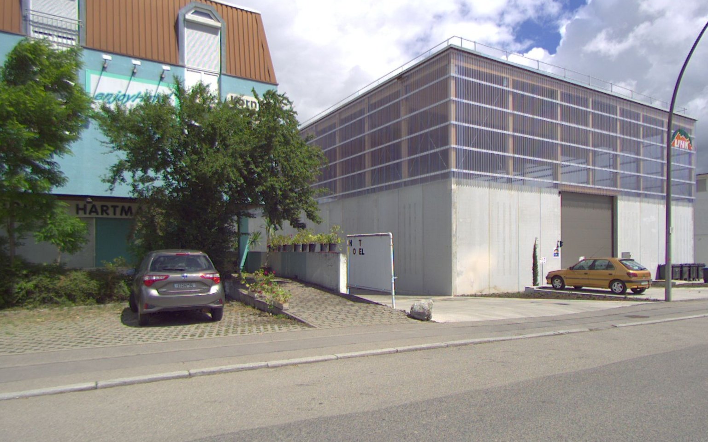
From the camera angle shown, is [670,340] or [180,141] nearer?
[670,340]

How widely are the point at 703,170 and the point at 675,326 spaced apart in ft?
147

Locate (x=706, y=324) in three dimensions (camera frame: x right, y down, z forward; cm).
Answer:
(777, 219, 985)

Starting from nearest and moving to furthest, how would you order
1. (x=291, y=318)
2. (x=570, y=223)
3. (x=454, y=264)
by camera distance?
(x=291, y=318)
(x=454, y=264)
(x=570, y=223)

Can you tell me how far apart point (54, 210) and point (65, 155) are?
373 centimetres

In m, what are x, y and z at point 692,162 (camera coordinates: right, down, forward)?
(27.86, -4.64, 37.51)

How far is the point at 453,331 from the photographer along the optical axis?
8.58 meters

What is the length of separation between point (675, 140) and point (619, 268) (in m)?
25.4

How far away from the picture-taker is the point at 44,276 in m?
12.1

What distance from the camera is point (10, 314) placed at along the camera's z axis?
10361 mm

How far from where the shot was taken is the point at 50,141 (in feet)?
37.3

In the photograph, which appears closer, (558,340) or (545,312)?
(558,340)

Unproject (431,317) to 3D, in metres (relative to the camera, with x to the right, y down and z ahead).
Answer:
(1.74, 2.11, 10.18)

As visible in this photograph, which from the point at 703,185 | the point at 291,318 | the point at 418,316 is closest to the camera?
the point at 291,318

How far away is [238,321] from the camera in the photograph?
9067 mm

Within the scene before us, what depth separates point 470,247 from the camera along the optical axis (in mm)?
24514

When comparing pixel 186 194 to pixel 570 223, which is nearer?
pixel 186 194

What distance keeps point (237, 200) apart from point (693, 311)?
1318 centimetres

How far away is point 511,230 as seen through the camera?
26.3 meters

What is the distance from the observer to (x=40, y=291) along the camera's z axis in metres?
12.0

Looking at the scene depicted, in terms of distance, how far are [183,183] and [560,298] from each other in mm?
13087

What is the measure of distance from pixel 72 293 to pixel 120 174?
342 centimetres

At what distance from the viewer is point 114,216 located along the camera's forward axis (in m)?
17.7
